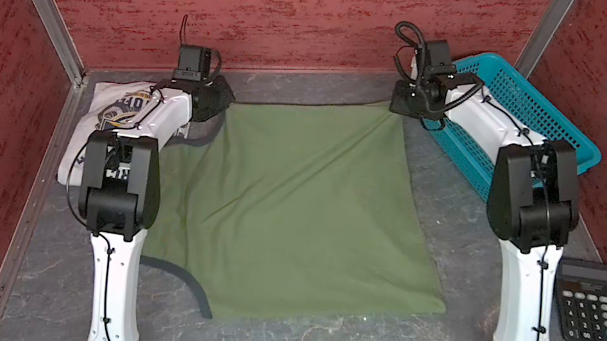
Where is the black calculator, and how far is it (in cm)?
(591, 300), 85.0 cm
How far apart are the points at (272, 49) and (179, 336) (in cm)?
71.1
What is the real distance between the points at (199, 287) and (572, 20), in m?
1.01
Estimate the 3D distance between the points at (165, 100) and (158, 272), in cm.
35.7
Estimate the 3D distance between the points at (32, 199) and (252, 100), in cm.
55.9
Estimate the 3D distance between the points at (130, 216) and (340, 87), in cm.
73.3
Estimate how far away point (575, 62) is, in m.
1.06
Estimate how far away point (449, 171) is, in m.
1.06
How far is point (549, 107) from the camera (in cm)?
104.6
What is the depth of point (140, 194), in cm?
61.2
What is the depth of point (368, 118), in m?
1.05
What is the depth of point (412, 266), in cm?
90.6
